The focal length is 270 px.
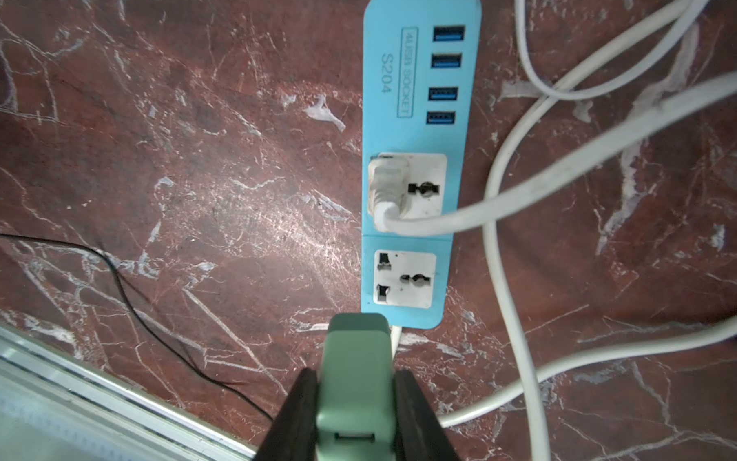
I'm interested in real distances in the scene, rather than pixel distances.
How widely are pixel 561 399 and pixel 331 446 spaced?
23.0cm

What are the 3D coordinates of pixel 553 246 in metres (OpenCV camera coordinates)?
(0.113, 0.009, 0.177)

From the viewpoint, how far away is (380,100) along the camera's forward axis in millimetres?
128

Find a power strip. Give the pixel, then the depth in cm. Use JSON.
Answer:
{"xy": [393, 90], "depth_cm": 12.6}

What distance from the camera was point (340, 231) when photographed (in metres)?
0.186

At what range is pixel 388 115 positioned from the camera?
130mm

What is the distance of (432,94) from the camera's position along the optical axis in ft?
0.416

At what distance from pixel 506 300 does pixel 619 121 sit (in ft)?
0.344

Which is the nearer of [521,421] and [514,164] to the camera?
[514,164]

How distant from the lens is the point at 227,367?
0.243 meters

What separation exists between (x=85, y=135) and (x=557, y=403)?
389 millimetres

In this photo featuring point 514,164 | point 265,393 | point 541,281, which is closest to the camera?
point 514,164

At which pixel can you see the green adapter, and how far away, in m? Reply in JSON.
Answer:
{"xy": [354, 341], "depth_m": 0.106}

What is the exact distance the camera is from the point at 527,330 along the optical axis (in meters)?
0.200

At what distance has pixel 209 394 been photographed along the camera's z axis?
25.9cm

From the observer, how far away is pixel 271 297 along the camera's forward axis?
8.34 inches

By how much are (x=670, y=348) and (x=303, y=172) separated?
24.4cm

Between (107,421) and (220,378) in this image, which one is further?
(107,421)

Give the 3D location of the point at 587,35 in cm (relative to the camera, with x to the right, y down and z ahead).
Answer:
(10.6, -8.8, 13.8)
